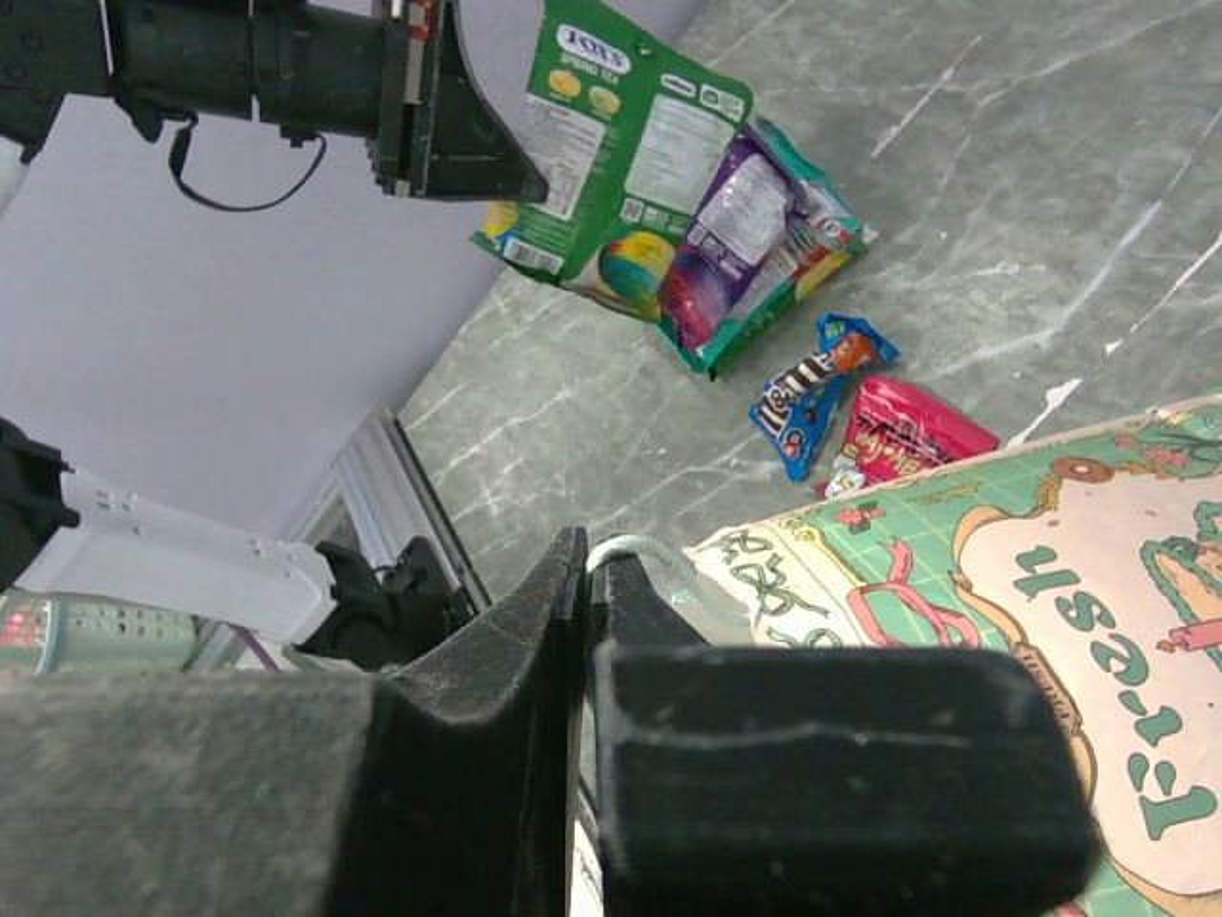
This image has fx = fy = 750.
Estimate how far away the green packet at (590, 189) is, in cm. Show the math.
Physical span ≈ 15.4 cm
Opposite edges: (549, 283), (656, 39)
Apparent span = sqrt((656 - 549)^2 + (283 - 39)^2) = 266 px
Distance from the camera = focal length * physical span / apparent span = 750 * 15.4 / 266 = 43.4 cm
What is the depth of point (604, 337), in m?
0.674
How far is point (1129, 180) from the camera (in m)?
0.443
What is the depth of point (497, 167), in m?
0.413
